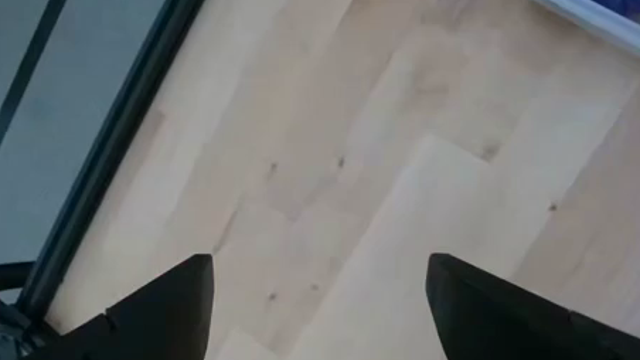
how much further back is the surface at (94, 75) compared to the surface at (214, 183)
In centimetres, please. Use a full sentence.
Taking the surface at (214, 183) as the reference, the surface at (94, 75) is farther away by 107.6 centimeters.
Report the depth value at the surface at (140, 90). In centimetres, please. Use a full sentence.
The range from the camera to the surface at (140, 90) is 36.3 centimeters.
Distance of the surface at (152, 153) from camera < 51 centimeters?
yes
